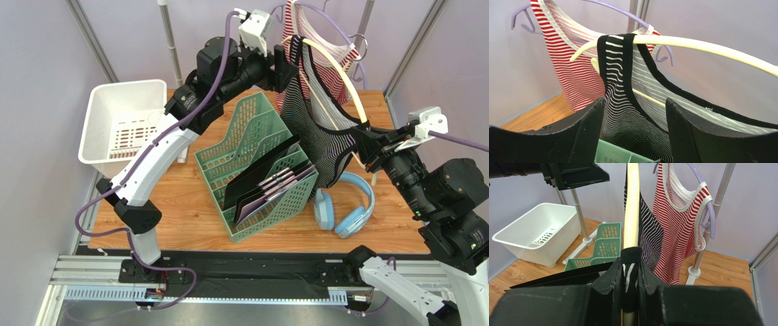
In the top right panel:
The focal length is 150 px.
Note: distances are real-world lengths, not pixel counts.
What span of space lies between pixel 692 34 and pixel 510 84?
2.351 ft

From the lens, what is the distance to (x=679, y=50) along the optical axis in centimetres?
71.9

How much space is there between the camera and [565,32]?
1.173 feet

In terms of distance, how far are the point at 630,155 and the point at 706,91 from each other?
1.793ft

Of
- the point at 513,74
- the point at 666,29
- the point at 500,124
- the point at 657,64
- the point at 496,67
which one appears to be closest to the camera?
the point at 496,67

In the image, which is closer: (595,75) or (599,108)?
(599,108)

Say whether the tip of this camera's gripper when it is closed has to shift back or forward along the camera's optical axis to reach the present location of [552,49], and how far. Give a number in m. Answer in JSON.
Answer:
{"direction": "forward", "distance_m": 0.218}

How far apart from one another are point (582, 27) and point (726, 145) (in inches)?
15.04

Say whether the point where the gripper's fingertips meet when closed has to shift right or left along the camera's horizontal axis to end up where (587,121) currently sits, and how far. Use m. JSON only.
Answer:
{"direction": "left", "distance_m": 0.031}

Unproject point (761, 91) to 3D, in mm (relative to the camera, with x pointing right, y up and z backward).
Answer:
(475, -32, -545)

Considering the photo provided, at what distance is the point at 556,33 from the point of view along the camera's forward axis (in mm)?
338

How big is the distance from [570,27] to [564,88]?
0.686 feet

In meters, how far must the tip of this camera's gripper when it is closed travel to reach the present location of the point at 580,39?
0.289

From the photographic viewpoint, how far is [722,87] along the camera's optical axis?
64.4 centimetres

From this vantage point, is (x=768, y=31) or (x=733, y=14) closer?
(x=768, y=31)

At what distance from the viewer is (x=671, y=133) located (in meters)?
0.123

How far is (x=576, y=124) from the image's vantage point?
82 millimetres

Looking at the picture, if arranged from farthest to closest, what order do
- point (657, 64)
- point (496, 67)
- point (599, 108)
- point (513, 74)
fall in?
1. point (657, 64)
2. point (513, 74)
3. point (496, 67)
4. point (599, 108)

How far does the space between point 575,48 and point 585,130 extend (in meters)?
0.327

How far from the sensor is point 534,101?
605 mm

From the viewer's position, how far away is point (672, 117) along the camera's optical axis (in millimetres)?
120

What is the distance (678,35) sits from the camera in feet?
2.239

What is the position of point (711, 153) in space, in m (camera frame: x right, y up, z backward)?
(0.031, -0.029, -0.060)

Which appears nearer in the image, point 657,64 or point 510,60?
point 510,60

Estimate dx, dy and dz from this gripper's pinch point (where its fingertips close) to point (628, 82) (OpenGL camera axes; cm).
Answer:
(-0.8, 1.9, -3.1)

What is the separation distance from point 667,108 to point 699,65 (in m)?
0.608

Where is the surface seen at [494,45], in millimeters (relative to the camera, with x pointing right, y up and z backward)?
(-377, 99, -389)
